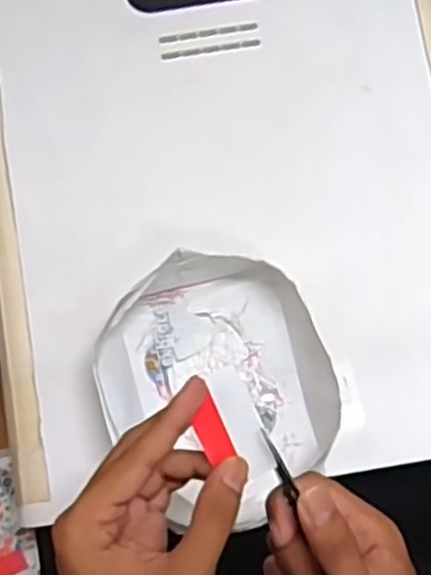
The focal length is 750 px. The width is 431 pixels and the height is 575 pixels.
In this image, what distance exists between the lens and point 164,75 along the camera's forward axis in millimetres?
639

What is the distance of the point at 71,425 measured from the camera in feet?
1.837

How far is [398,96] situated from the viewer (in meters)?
0.624

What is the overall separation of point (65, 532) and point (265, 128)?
1.272ft

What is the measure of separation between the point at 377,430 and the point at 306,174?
0.697ft

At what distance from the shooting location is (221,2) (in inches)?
25.86

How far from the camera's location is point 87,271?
594mm

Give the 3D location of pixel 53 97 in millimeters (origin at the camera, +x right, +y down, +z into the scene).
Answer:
(-132, -154, 638)

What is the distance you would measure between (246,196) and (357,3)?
0.194m

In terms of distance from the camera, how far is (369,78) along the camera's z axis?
2.070ft

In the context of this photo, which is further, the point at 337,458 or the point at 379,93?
the point at 379,93

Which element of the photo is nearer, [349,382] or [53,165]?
[349,382]

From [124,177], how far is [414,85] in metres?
0.246

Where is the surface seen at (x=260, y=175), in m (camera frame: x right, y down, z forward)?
(0.037, -0.089, 0.613)

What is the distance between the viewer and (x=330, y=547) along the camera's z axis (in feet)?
1.164

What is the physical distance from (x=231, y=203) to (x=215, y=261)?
3.03 inches

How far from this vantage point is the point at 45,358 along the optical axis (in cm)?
57.5

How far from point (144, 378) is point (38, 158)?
0.666ft

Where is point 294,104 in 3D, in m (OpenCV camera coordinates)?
(0.065, -0.148, 0.629)

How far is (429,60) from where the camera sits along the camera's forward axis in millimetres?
632
